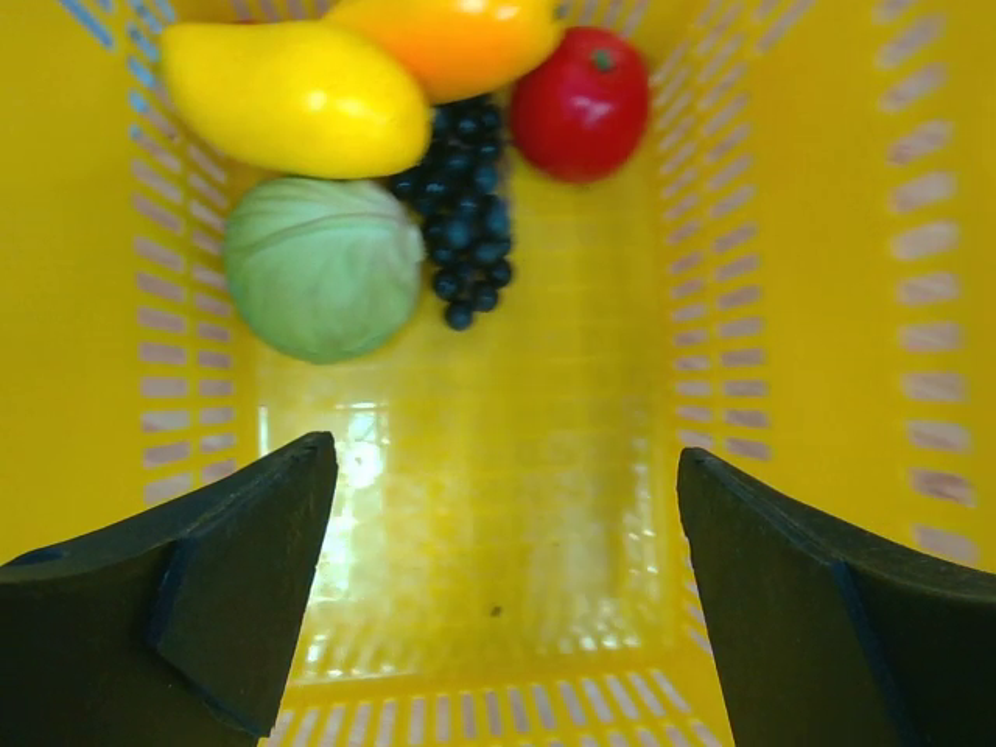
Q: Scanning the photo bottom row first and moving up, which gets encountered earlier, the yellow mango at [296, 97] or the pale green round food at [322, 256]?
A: The pale green round food
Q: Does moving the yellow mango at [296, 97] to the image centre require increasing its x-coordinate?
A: Yes
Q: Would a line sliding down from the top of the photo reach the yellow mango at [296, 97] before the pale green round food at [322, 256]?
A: Yes
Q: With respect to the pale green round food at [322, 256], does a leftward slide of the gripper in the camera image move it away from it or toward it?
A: Toward it
